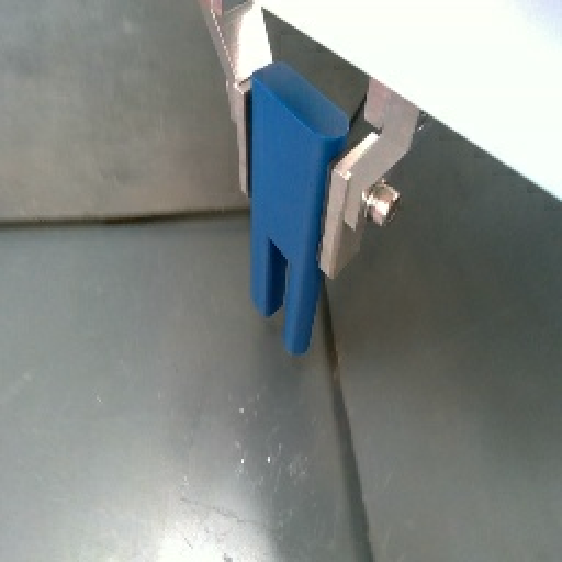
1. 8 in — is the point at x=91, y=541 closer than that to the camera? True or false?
True
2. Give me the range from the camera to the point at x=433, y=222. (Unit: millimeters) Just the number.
173
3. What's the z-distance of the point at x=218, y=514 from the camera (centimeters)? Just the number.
15.9
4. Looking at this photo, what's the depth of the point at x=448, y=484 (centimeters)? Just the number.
13.2
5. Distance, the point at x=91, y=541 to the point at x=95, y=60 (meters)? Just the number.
0.215
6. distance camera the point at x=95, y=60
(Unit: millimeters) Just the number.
226
